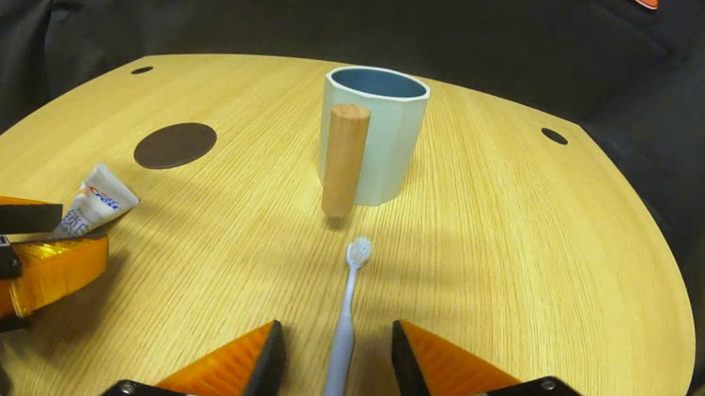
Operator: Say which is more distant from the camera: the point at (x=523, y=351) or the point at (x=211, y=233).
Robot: point at (x=211, y=233)
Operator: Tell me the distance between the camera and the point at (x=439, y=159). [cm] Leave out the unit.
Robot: 29.7
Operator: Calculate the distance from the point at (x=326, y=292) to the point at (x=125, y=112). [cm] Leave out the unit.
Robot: 38.5
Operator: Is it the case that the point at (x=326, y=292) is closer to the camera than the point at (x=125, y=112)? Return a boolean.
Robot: true
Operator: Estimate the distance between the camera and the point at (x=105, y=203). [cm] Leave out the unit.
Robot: 16.7
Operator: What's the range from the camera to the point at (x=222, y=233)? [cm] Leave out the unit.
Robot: 19.1
